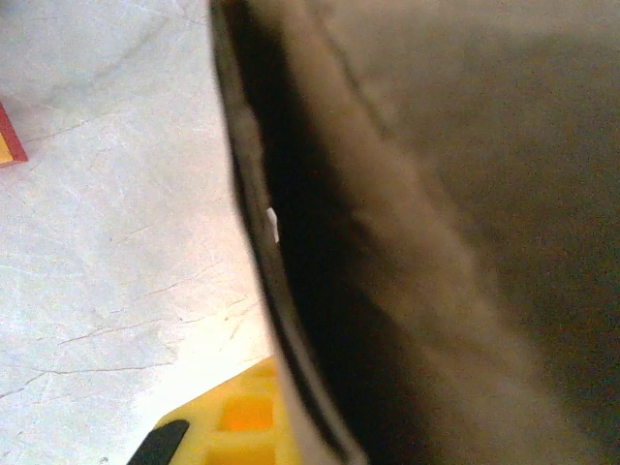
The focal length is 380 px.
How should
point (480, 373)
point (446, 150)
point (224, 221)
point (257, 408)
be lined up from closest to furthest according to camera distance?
point (257, 408) < point (480, 373) < point (446, 150) < point (224, 221)

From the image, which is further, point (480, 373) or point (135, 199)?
point (135, 199)

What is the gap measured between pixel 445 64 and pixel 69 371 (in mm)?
243

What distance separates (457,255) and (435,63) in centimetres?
9.4

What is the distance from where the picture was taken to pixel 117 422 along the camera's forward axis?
0.673ft

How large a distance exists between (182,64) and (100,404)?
182 mm

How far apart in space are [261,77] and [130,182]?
0.084 metres

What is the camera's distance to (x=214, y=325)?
0.707ft

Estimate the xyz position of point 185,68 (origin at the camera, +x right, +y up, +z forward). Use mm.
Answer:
(-59, 82, 188)

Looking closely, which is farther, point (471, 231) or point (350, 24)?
point (350, 24)

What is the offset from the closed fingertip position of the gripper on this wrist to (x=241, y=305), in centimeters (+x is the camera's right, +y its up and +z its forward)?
(-3.7, -0.6, 12.6)

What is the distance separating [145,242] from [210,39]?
0.108 m

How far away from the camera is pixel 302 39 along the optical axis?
191mm

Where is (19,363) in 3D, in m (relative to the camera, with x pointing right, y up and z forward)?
(-0.139, -0.064, 0.184)

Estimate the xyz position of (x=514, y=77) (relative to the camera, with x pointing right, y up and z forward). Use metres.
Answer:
(0.100, 0.074, 0.178)

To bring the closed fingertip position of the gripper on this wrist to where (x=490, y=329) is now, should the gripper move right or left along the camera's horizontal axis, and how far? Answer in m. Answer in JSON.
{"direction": "right", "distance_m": 0.079}

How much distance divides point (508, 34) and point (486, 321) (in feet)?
0.448

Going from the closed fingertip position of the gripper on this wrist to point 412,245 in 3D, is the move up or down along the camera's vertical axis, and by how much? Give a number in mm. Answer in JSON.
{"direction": "up", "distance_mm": 30}

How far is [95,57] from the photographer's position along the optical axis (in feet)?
0.572

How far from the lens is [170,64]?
0.186 m

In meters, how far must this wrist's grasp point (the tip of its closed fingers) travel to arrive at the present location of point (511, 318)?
0.113

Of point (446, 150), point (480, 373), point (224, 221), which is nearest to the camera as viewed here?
point (480, 373)

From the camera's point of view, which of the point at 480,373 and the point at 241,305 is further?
the point at 241,305

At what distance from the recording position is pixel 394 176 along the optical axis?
0.598 ft

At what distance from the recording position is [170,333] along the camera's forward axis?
208 millimetres

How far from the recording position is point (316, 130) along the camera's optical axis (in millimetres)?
192

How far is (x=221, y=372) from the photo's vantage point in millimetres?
222
